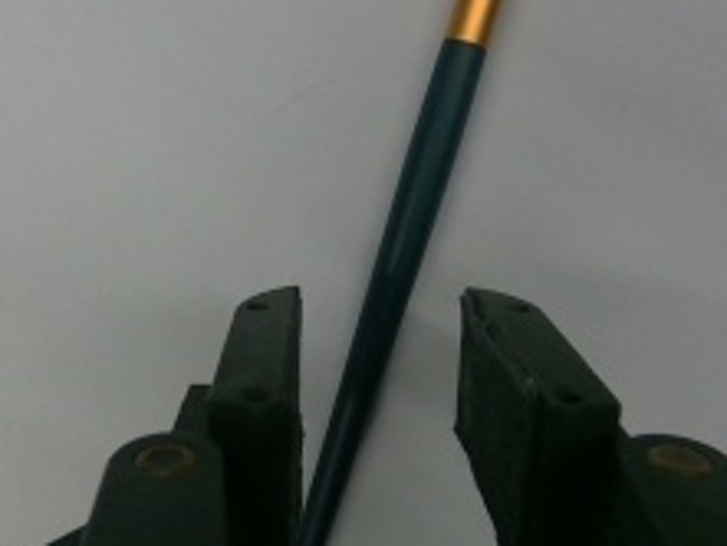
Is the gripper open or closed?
It is open.
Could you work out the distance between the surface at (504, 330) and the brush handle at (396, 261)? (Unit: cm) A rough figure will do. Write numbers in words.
four centimetres
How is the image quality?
The photo is rather soft and grainy, with dim, muted lighting.
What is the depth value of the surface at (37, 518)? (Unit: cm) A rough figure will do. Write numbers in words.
twelve centimetres
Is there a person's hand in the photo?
No, there is no hand in view.
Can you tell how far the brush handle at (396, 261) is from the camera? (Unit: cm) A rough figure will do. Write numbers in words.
twelve centimetres
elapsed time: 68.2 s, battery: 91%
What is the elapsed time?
The elapsed time is 68.2 s.
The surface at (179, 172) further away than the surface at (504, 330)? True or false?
true
